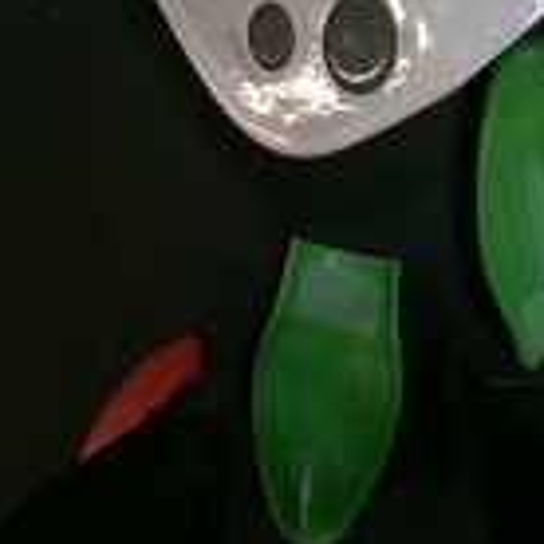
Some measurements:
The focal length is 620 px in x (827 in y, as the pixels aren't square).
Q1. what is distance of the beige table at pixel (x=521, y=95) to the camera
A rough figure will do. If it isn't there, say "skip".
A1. skip

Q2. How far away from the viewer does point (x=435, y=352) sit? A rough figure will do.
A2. 6 inches

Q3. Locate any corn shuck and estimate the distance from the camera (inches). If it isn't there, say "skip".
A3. (x=333, y=396), 5 inches

